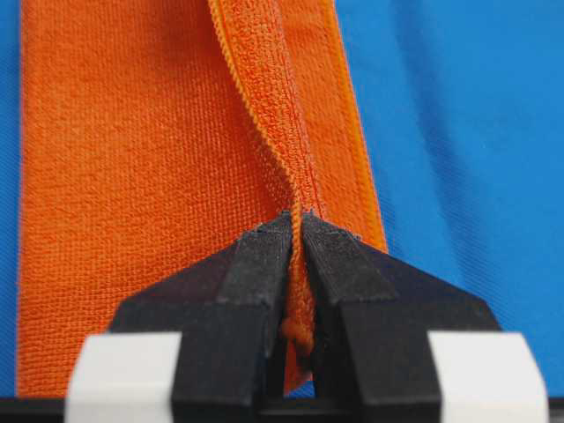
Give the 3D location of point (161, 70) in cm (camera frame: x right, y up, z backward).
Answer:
(-4.0, 5.0, -20.5)

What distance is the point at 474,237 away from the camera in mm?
208

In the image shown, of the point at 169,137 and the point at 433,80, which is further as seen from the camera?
the point at 433,80

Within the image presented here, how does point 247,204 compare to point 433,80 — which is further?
point 433,80

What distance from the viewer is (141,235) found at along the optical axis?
18.8cm

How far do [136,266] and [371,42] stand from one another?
0.446 feet

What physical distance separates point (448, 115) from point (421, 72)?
0.023m

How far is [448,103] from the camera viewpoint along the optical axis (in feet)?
0.748

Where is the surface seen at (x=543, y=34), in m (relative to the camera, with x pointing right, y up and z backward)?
(0.115, 0.073, -0.236)

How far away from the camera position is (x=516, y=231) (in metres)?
0.208

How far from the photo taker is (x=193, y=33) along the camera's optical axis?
20.8 cm

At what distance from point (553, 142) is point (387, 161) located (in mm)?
66

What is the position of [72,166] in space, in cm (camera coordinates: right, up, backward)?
(-6.9, 1.4, -19.5)

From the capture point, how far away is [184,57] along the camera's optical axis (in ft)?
0.677

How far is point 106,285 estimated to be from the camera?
0.604 ft

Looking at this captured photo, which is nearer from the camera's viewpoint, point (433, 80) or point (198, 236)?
point (198, 236)

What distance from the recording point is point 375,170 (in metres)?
0.219

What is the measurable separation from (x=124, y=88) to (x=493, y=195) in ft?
0.471

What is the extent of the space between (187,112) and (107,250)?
0.182ft

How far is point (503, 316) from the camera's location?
7.75 inches
